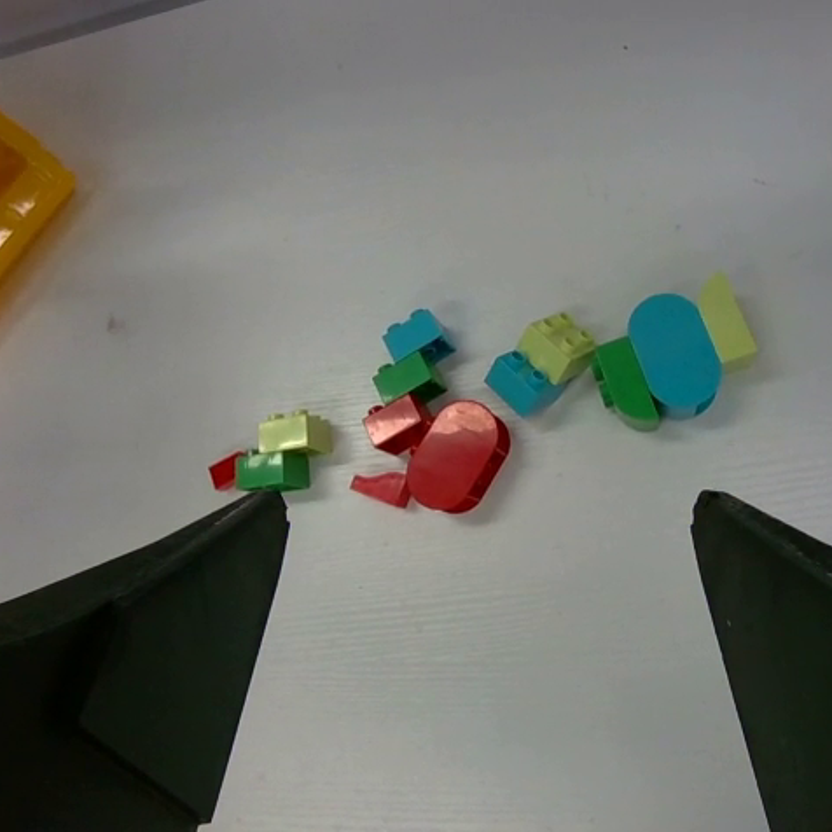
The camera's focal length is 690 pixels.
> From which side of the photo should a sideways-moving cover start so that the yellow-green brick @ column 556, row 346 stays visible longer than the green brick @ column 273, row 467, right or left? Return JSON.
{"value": "left"}
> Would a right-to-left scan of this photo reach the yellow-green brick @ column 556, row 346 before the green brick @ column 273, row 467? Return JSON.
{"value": "yes"}
